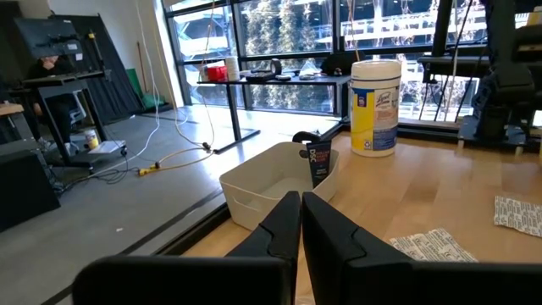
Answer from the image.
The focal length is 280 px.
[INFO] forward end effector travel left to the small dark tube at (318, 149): 36.7 cm
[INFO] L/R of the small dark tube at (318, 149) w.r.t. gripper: right
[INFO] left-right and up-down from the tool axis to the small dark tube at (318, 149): 6.9 cm to the right, 10.2 cm down
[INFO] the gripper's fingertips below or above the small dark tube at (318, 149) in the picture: below
